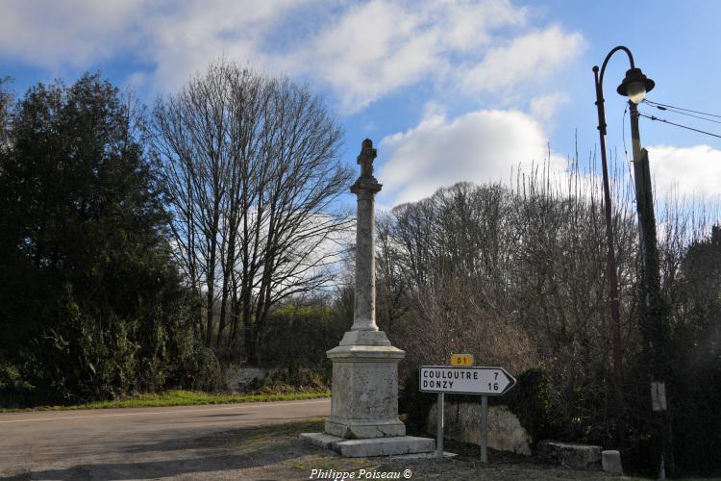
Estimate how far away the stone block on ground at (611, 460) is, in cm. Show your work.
Edges: (611, 450), (611, 474)
True size ≈ 31.8 cm
Size in pixels = 474 − 450 = 24 px
Focal length ≈ 580 px
Depth = focal length × true size / size in pixels = 580 × 31.8 / 24 = 768.5 cm
